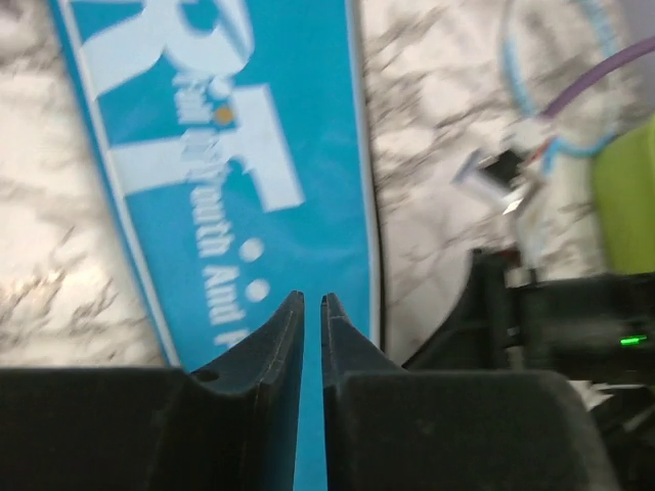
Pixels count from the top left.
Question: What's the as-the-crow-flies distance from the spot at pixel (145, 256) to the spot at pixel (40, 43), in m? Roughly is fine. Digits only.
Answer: 0.14

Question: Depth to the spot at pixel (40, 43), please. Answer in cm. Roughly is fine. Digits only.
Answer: 23

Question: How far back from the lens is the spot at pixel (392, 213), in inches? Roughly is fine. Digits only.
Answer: 13

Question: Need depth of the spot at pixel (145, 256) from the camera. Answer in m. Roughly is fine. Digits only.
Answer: 0.22

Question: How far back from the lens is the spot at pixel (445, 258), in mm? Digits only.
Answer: 347

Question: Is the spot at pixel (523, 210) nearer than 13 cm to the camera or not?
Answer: No.

